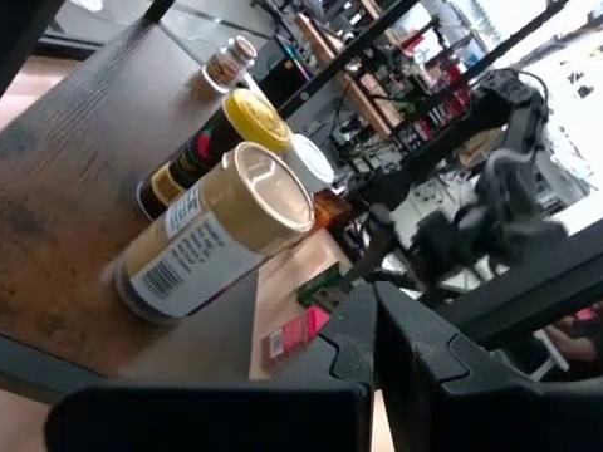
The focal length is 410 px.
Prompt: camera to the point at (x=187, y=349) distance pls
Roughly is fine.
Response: 26 centimeters

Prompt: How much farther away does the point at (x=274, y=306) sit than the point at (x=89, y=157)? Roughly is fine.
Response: 25 centimeters

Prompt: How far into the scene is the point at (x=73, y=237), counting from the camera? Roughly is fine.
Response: 25 centimeters

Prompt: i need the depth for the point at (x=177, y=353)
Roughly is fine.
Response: 26 centimeters

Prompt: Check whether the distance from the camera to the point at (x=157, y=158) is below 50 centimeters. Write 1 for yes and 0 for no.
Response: 1

